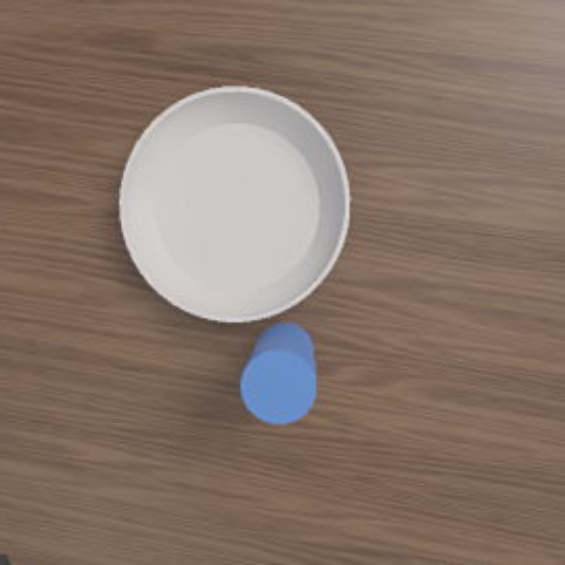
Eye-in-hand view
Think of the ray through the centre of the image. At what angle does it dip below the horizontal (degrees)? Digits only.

86

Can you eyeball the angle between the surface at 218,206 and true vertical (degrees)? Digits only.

90

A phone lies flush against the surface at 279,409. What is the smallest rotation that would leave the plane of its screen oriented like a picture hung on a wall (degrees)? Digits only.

90

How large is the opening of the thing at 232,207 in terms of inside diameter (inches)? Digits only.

3

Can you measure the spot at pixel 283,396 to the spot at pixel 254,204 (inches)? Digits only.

4

